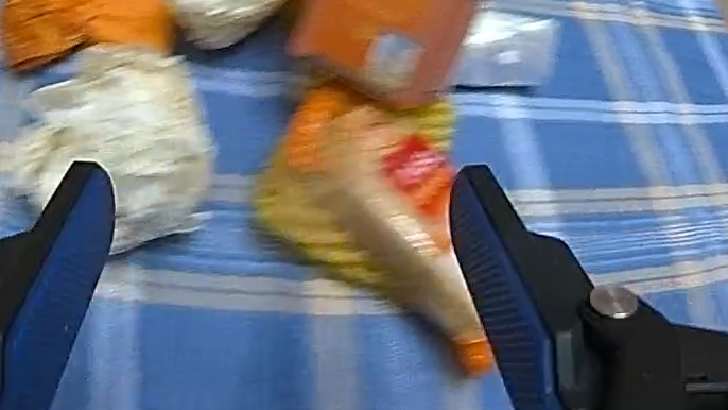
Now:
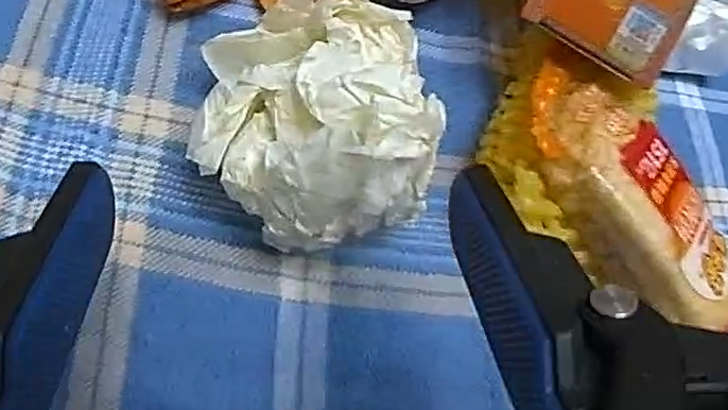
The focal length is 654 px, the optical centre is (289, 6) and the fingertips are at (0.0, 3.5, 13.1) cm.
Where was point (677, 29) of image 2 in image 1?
[444, 50]
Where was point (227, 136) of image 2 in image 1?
[31, 167]
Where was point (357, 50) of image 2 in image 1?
[125, 93]
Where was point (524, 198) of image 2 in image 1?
[294, 208]
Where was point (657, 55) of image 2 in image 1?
[419, 75]
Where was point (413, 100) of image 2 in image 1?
[165, 129]
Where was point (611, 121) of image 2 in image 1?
[370, 137]
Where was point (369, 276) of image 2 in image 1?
[172, 277]
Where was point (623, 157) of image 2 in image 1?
[380, 168]
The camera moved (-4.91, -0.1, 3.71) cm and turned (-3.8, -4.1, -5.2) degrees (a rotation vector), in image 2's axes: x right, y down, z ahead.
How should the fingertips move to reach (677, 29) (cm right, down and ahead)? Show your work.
Match in image 1: (444, 50)
Lens distortion: too large to triangulate
Depth by eye ≈ 15.2 cm
Right of the camera ≈ 10.3 cm
Down from the camera ≈ 0.6 cm
Offset = (right, down, depth) - fingertips = (10.3, 0.6, 15.2) - (0.0, 3.5, 13.1) = (10.3, -2.9, 2.1) cm
Between the fingers? no
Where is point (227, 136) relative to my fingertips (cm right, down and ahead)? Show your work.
Match in image 1: (31, 167)
Lens distortion: too large to triangulate
Depth by eye ≈ 13.8 cm
Right of the camera = (x - centre x) · depth / focal length = (227 - 289) · 13.8 / 654 = -1.3 cm
Down from the camera = (y - centre y) · depth / focal length = (136 - 6) · 13.8 / 654 = 2.7 cm
Offset = (right, down, depth) - fingertips = (-1.3, 2.7, 13.8) - (0.0, 3.5, 13.1) = (-1.3, -0.8, 0.7) cm
Between the fingers? maybe
